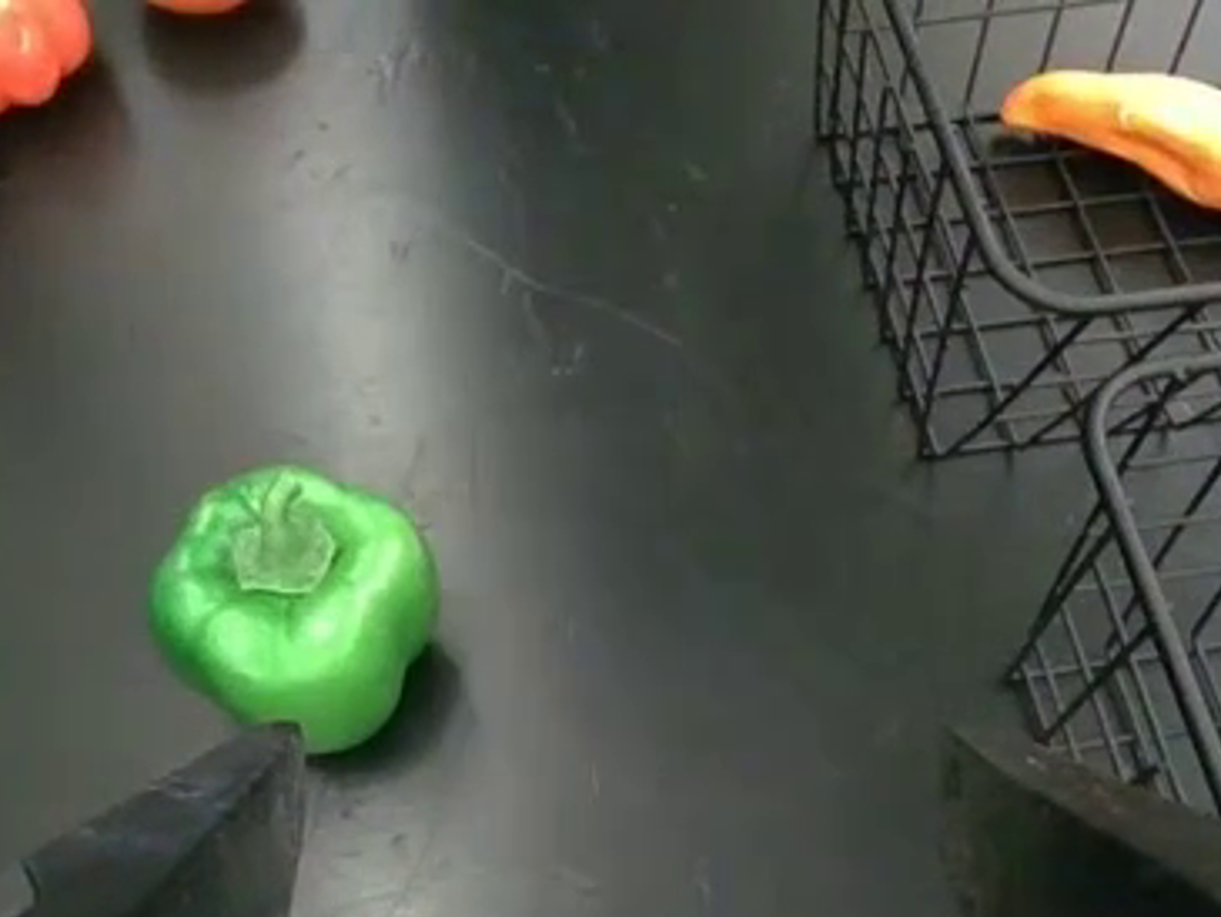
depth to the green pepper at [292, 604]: 11.1 inches
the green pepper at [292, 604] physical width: 2.7 inches
